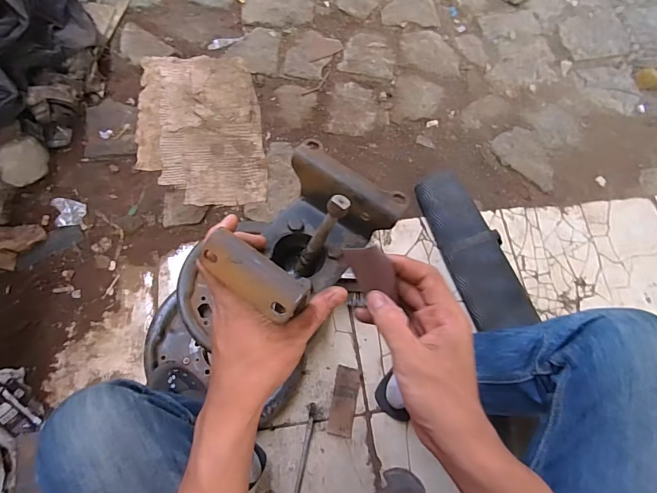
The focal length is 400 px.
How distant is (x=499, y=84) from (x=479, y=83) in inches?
2.30

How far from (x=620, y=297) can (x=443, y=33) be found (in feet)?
2.756

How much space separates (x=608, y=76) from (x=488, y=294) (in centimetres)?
79.6

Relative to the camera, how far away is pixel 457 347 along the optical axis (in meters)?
0.288

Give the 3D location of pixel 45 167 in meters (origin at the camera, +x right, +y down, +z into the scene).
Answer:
(-0.620, -0.173, 0.827)

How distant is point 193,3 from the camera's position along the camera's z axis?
108.3cm

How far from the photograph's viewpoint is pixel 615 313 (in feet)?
1.569

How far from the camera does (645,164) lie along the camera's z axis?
1087mm

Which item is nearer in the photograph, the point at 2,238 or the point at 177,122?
the point at 2,238

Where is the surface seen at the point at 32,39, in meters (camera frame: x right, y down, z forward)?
(-0.664, -0.464, 0.835)

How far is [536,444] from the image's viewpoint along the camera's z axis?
1.533 ft

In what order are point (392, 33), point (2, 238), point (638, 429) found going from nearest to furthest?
point (638, 429) < point (2, 238) < point (392, 33)

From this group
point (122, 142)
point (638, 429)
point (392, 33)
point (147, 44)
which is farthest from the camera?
point (392, 33)

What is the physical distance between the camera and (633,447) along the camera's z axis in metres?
0.409

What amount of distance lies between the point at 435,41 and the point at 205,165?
737 mm

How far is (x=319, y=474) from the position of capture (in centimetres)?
77.3

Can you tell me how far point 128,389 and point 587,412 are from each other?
0.458m

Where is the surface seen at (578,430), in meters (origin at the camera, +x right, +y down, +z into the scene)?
(0.255, 0.188, 0.443)

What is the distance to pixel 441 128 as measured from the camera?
3.503ft

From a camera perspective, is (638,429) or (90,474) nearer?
(90,474)

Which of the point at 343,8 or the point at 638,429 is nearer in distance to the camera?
the point at 638,429

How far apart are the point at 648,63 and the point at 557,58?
0.912 feet

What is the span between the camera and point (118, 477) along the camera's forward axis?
0.296 m
